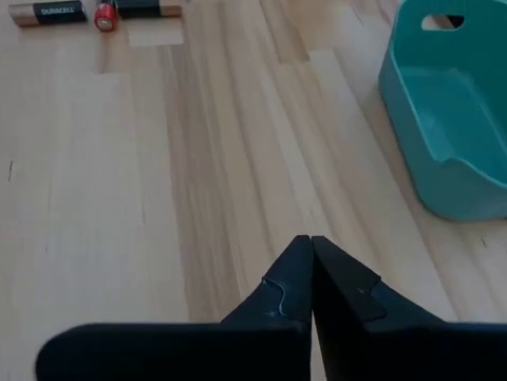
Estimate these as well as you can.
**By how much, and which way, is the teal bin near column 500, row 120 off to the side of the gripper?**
6.3in right

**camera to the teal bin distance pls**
about 10.2in

